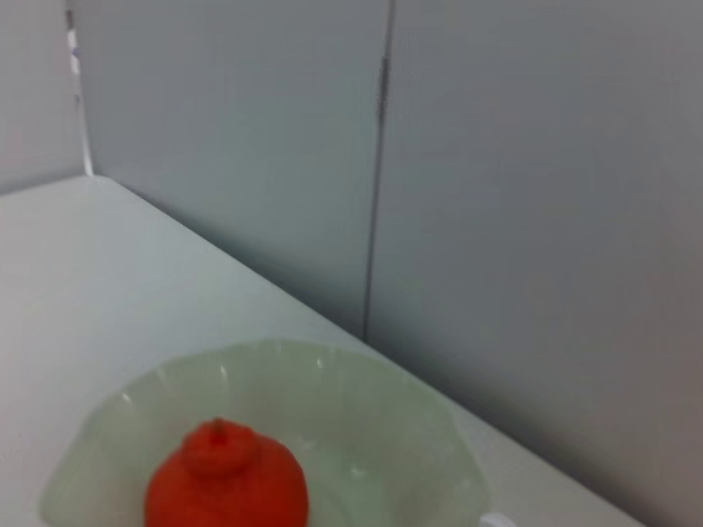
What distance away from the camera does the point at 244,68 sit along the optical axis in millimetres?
597

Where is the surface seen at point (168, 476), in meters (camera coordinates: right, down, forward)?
(-0.092, 0.107, 0.381)

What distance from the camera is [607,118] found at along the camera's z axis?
40.6cm

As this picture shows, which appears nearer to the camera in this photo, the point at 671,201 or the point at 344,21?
the point at 671,201

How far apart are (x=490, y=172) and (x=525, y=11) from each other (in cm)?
9.8

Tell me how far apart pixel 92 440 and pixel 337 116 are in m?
0.278

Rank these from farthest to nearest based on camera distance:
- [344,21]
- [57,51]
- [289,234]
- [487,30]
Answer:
[57,51] > [289,234] > [344,21] > [487,30]

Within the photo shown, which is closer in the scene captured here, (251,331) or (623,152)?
(623,152)

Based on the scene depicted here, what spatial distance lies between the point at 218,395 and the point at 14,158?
1.500 feet

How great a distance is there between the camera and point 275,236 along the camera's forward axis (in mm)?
652

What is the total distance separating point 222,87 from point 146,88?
0.115 metres

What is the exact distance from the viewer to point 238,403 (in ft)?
1.504

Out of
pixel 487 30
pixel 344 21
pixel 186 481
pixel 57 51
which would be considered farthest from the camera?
pixel 57 51

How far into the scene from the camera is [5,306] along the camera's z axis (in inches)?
23.36

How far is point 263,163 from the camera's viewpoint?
0.626 m

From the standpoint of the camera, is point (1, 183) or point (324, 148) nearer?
point (324, 148)

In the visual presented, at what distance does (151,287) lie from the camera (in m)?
0.624

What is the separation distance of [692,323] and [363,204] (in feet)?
0.792

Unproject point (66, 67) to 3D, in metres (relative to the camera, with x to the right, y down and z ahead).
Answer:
(-0.290, -0.200, 0.771)

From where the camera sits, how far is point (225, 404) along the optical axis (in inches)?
17.80

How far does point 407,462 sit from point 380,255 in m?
0.176

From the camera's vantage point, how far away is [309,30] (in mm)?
533

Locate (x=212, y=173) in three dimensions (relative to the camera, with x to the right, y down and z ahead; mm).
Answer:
(-126, -82, 681)
